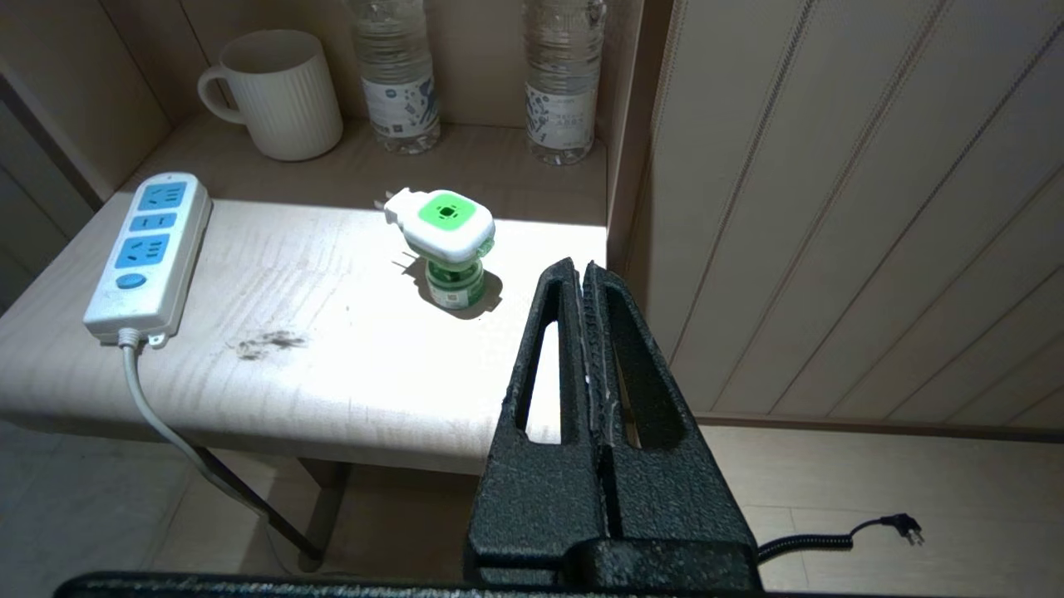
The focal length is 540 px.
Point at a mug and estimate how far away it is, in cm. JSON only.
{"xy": [278, 48], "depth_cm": 48.9}
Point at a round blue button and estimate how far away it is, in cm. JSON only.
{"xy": [130, 281], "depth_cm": 38.2}
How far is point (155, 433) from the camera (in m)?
0.377
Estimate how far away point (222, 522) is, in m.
0.974
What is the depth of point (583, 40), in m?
0.404
